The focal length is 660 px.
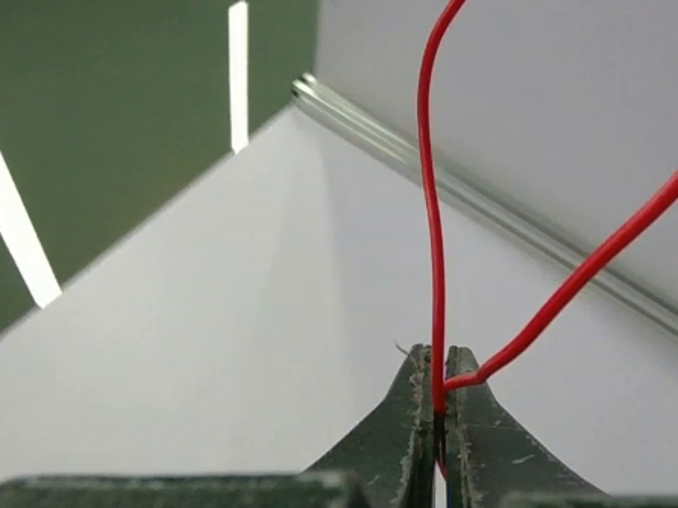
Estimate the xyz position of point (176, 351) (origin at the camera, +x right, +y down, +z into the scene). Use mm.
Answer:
(-150, 93, 648)

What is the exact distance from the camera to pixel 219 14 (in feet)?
4.011

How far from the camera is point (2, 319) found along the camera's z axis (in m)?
0.806

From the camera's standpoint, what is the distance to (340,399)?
0.635 meters

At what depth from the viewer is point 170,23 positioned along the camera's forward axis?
1.189m

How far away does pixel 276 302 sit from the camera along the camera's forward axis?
27.20 inches

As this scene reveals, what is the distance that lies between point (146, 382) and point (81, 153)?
473mm

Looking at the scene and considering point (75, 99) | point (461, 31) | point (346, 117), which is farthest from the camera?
point (75, 99)

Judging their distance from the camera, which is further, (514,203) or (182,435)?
(514,203)

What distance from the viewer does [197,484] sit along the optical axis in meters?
0.036

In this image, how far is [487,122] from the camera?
718 millimetres

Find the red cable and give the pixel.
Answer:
(580, 67)

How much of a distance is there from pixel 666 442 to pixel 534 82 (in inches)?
15.65

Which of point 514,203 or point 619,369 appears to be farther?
point 514,203

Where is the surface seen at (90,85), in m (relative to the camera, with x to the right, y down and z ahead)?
(-0.368, -0.253, 1.067)

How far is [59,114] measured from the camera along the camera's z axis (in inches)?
40.24

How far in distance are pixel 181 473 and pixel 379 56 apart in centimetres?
48.4

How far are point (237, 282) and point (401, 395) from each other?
598 millimetres
